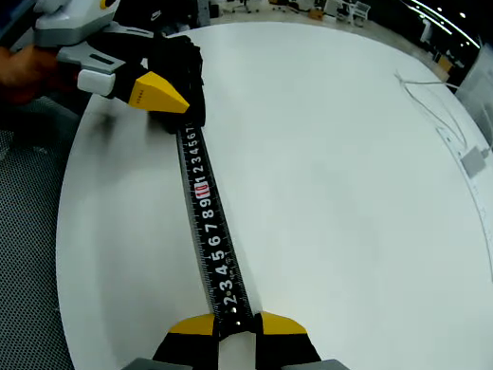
(1) To pick up the tape measure, how wide is it across?
Solution: 2.5 cm
(2) Find the distance between the tape measure and the camera.
Solution: 11.6 cm
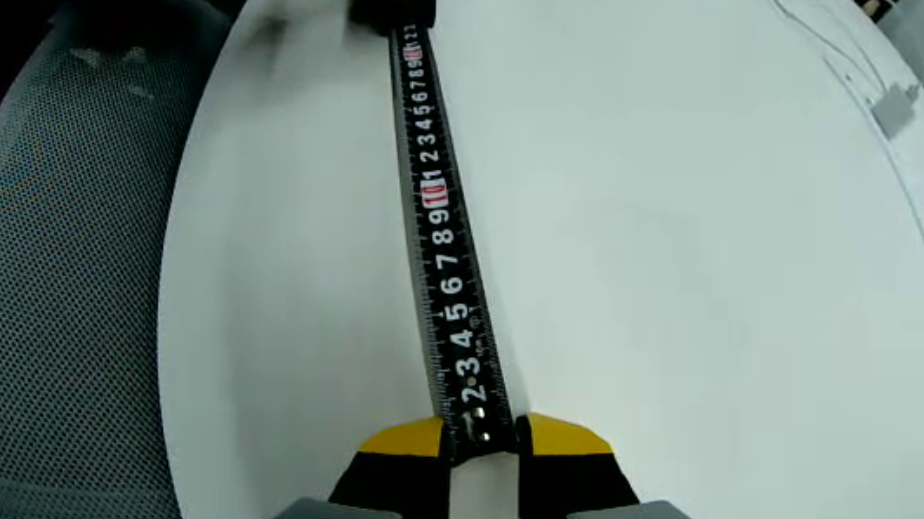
(3) To pick up the black tape measure, how wide is it across?
Solution: 2.3 cm
(4) Find the distance between the black tape measure and the camera.
Solution: 11.4 cm
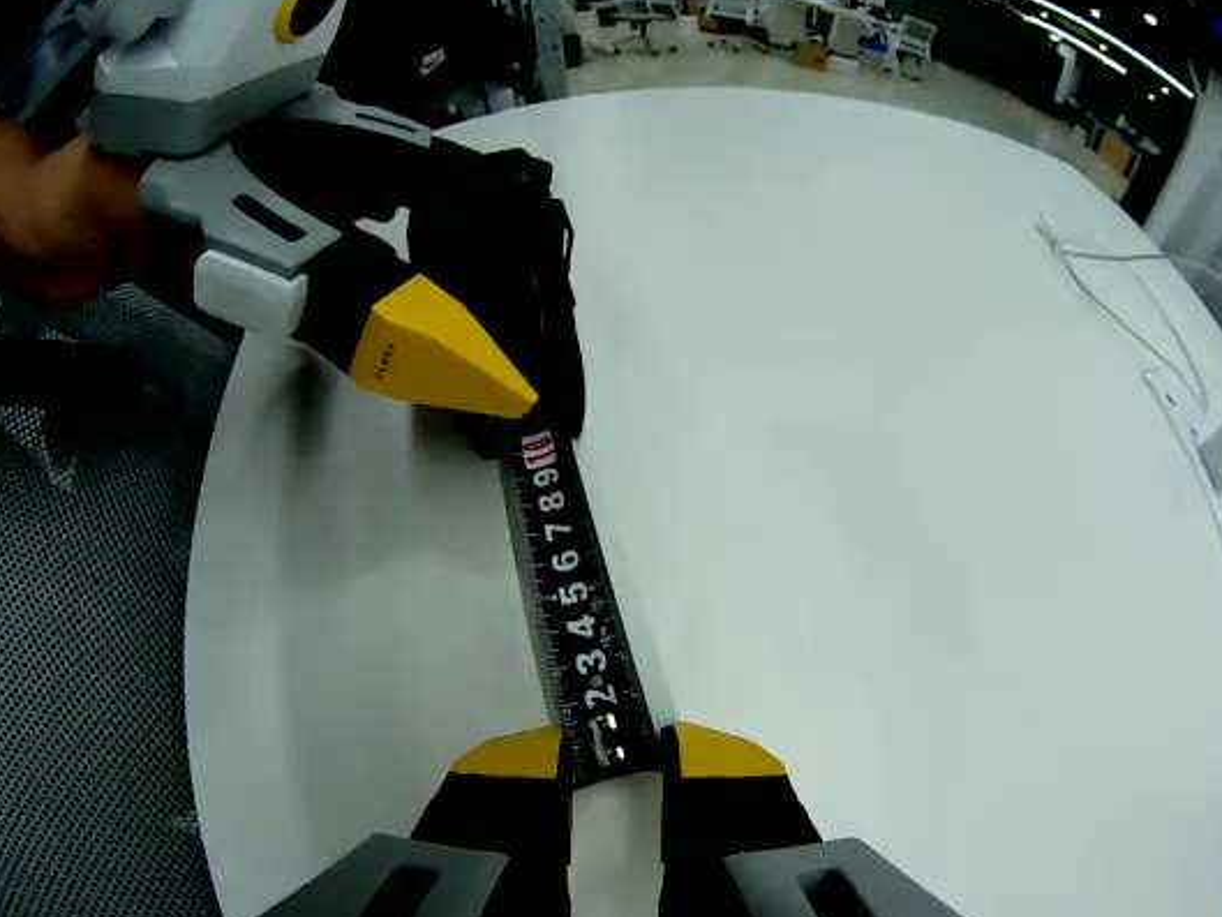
(5) Find the distance between the black tape measure and the camera.
Solution: 11.6 cm
